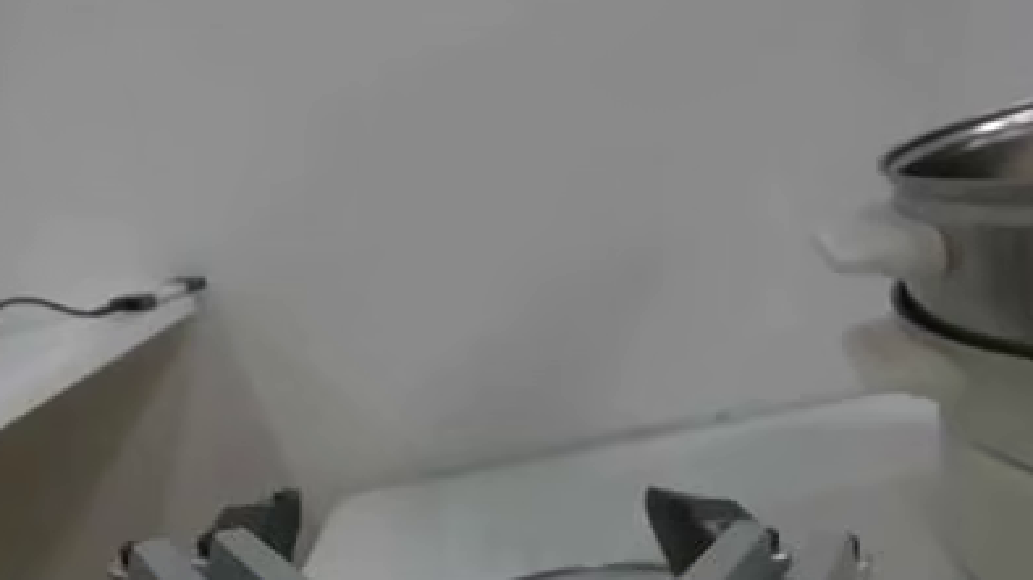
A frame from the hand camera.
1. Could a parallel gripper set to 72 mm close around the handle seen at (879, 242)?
Yes
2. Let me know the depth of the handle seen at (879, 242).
0.39 m
